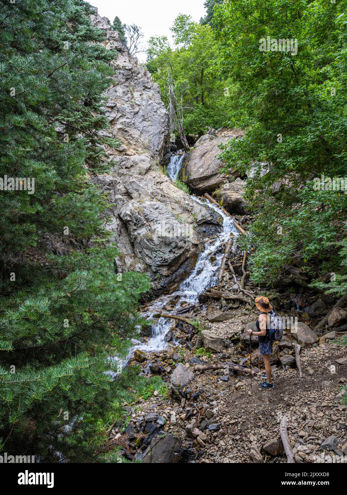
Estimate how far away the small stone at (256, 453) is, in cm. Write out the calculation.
Edges: (251, 445), (260, 462)
Real size ≈ 31.6 cm
Size in pixels = sqrt((260 - 251)^2 + (462 - 445)^2) = 19 px
Focal length ≈ 250 px
Depth = focal length * real size / size in pixels = 250 * 31.6 / 19 = 415.8 cm
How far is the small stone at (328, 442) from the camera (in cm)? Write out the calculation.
Edges: (320, 443), (337, 443)
Real size ≈ 24.1 cm
Size in pixels = 337 - 320 = 17 px
Depth = focal length * real size / size in pixels = 250 * 24.1 / 17 = 354.4 cm
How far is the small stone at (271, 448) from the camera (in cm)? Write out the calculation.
Edges: (262, 448), (283, 448)
Real size ≈ 34.5 cm
Size in pixels = 283 - 262 = 21 px
Depth = focal length * real size / size in pixels = 250 * 34.5 / 21 = 410.7 cm
